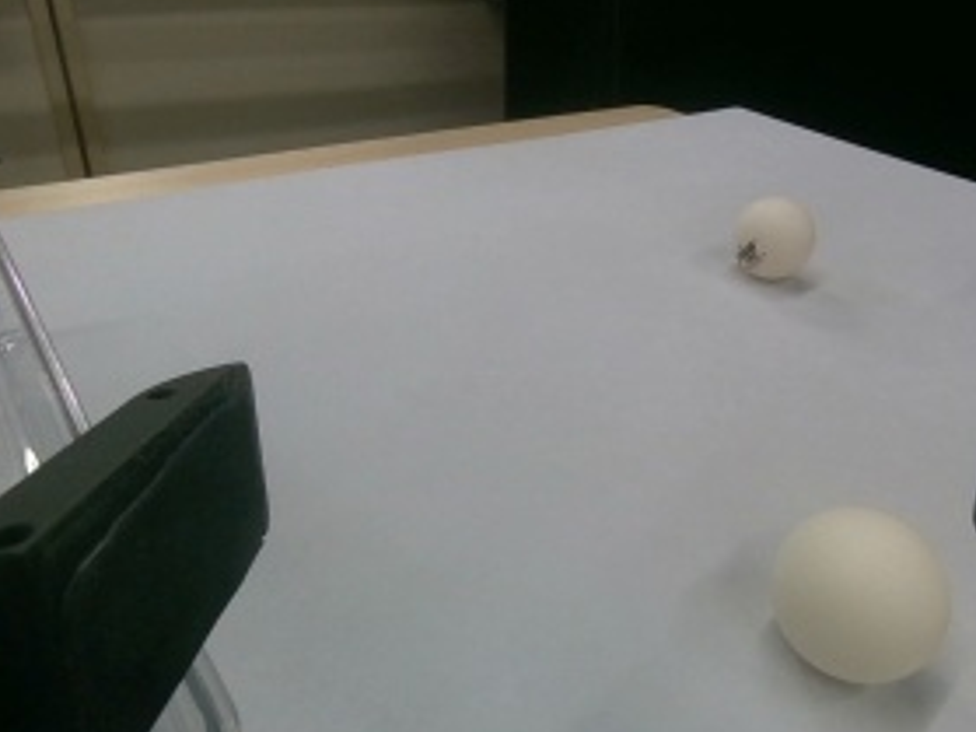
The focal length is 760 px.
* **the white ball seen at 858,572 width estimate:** 1.5 in.
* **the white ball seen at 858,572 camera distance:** 6.6 in.
